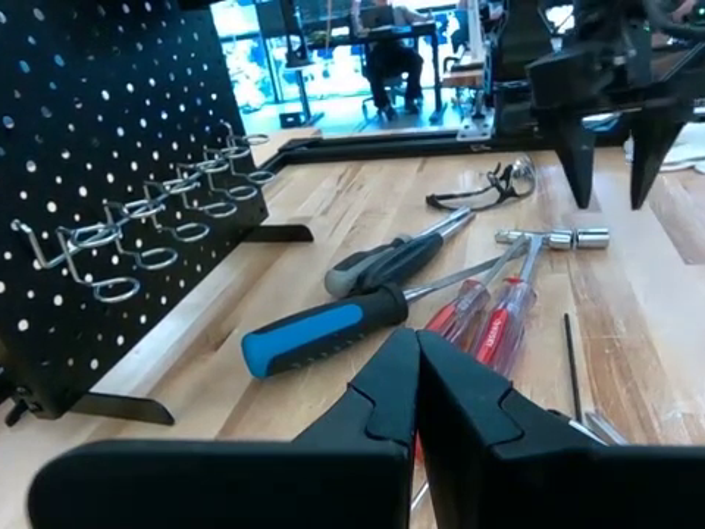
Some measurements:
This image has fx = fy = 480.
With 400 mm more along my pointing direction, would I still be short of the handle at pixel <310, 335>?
No.
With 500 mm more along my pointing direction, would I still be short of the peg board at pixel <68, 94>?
No.
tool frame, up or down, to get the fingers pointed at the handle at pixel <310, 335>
Down.
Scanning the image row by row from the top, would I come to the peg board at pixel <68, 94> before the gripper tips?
Yes.
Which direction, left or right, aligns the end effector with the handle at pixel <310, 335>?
Left.
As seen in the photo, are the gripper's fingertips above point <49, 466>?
Yes.
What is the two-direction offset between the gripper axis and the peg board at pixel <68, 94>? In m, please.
Left 0.204 m / up 0.058 m.
